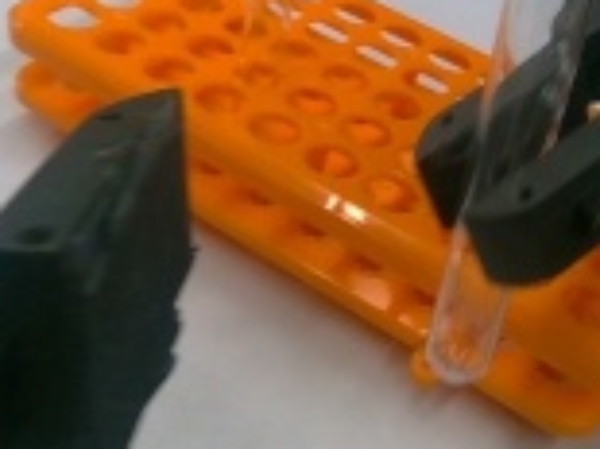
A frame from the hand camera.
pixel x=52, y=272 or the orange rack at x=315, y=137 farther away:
the orange rack at x=315, y=137
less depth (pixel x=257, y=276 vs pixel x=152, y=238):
pixel x=152, y=238
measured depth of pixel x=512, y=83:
14.4 centimetres
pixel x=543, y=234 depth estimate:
14.7 centimetres
